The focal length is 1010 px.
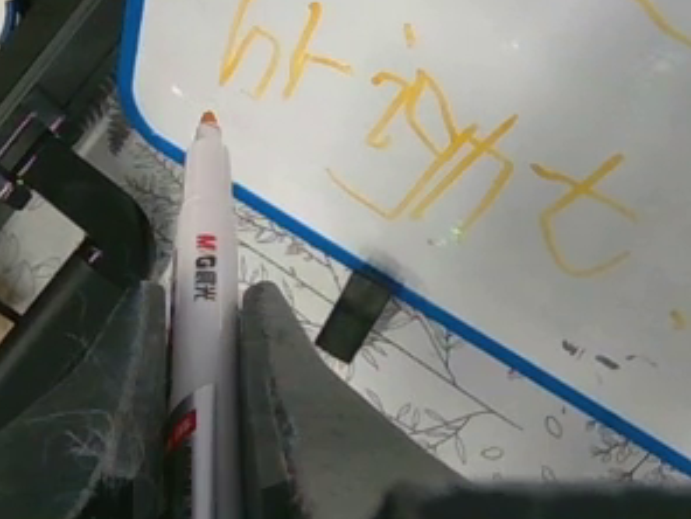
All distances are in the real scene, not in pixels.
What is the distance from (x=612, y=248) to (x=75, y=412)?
7.77 inches

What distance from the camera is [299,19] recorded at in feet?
0.880

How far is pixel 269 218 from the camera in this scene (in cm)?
34.7

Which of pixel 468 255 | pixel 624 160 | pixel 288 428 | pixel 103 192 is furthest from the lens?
pixel 103 192

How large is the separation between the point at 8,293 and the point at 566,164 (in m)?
0.193

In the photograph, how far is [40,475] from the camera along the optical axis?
79 mm

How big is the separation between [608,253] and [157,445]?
7.20 inches

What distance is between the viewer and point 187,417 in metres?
0.116

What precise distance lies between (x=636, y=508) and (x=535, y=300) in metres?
0.258

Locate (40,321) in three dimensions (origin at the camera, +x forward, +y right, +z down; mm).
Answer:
(325, -101, 21)

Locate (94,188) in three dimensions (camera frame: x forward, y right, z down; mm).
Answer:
(321, -82, -23)

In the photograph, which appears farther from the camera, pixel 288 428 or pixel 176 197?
pixel 176 197

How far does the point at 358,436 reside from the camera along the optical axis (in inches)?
3.63

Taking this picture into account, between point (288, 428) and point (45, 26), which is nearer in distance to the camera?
point (288, 428)

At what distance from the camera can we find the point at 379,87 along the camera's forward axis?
0.270 metres

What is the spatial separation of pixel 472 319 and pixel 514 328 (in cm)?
1.3

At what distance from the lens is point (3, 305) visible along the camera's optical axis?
333 millimetres

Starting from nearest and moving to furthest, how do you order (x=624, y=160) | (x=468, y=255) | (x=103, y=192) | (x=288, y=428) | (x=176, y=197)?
(x=288, y=428) → (x=624, y=160) → (x=468, y=255) → (x=103, y=192) → (x=176, y=197)

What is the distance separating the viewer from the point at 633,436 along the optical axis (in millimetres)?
306

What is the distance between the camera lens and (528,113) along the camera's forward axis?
0.831 ft

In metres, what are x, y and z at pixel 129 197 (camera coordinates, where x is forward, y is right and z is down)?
(0.330, -0.072, -0.021)

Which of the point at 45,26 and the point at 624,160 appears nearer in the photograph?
the point at 624,160

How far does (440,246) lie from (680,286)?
0.212 ft
